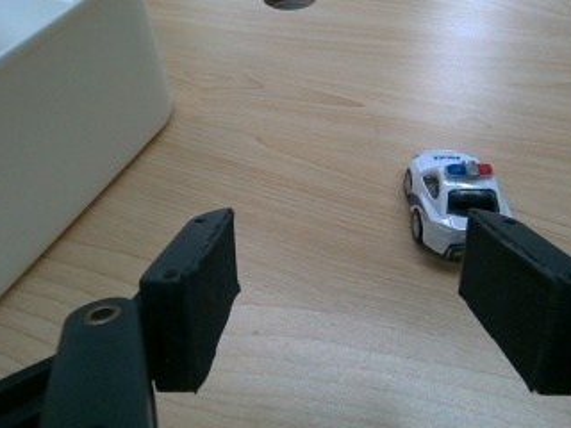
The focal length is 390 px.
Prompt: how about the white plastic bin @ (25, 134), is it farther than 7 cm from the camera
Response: Yes.

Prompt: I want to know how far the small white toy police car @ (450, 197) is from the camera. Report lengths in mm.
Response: Roughly 169 mm.

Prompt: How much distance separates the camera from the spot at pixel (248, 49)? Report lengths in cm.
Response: 30.4 cm or so.

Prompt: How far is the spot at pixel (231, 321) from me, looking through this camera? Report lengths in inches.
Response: Close to 6.9 in.

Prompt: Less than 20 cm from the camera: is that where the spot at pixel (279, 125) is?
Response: No.

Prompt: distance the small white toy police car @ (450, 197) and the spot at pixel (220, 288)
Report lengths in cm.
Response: 12.1 cm or so.

